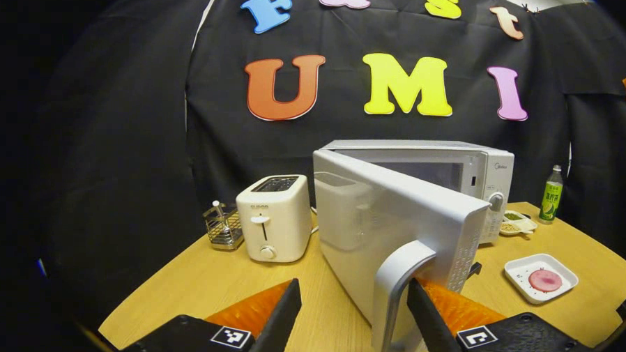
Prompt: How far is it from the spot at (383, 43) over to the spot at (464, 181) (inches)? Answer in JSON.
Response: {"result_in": 26.7}

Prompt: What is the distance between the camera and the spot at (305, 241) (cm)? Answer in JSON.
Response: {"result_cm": 45.9}

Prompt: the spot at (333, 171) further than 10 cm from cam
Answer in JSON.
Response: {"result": true}

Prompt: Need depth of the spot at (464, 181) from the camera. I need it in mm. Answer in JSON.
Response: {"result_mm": 369}

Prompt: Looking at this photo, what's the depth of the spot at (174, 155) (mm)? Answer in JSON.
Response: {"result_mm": 722}

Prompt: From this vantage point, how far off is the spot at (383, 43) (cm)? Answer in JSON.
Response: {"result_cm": 68.6}

